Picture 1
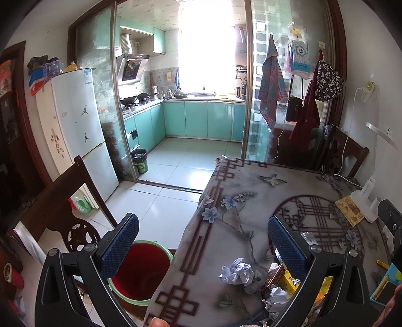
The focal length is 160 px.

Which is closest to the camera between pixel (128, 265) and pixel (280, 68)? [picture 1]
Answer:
pixel (128, 265)
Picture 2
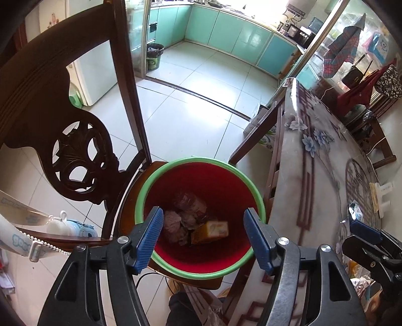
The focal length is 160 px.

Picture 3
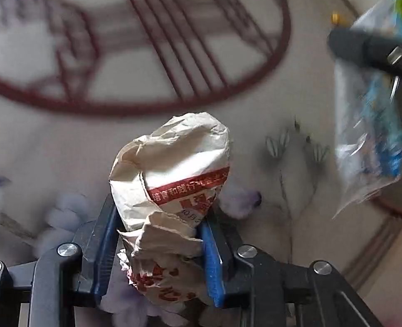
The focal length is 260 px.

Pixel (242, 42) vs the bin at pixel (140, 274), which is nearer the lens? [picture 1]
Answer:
bin at pixel (140, 274)
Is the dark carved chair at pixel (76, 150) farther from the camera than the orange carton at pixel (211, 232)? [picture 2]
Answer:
No.
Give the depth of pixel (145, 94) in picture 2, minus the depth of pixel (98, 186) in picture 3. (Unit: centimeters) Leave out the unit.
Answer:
109
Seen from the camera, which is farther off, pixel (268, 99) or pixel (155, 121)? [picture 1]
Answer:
pixel (155, 121)
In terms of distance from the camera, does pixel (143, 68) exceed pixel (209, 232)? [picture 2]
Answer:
Yes.
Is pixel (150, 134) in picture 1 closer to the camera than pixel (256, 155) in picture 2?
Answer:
No.
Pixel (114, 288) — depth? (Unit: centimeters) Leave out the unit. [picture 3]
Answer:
14
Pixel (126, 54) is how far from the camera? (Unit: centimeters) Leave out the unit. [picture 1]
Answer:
164
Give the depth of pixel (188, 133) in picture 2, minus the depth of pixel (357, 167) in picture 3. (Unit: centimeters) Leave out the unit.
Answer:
106
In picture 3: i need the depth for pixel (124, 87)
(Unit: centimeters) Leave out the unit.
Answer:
18
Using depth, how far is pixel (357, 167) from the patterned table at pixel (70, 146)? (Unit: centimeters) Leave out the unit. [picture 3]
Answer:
17
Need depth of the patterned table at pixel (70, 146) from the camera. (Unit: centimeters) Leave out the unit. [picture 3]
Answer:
15
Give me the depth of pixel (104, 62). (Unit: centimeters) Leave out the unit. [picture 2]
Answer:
89
